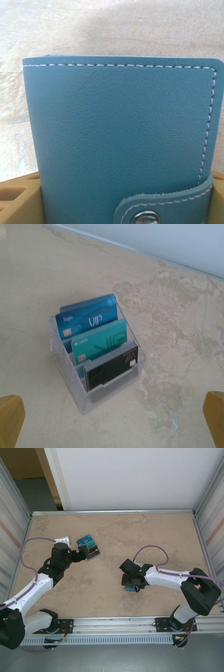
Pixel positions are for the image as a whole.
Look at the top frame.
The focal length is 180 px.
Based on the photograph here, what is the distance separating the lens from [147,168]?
0.06m

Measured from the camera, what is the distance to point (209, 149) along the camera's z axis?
61mm

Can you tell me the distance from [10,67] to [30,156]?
0.06 m

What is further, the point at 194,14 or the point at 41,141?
the point at 194,14

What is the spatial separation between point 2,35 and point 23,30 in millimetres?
14

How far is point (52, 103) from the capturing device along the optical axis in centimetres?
5.9

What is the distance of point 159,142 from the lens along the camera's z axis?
6.0 cm

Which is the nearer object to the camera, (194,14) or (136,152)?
(136,152)

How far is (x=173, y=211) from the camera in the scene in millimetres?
62

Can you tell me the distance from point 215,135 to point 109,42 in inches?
2.75

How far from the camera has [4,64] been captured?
115mm

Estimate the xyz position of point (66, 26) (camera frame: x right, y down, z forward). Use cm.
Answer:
(-2.5, -4.7, 10.2)

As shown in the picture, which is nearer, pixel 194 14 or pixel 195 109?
pixel 195 109

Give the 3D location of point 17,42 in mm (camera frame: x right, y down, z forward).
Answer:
(-55, -41, 110)

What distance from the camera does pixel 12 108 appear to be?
0.390ft

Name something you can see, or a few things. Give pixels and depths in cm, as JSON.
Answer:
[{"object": "square teal-blue leather card holder", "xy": [121, 140], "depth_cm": 6.0}]

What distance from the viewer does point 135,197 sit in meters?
0.06
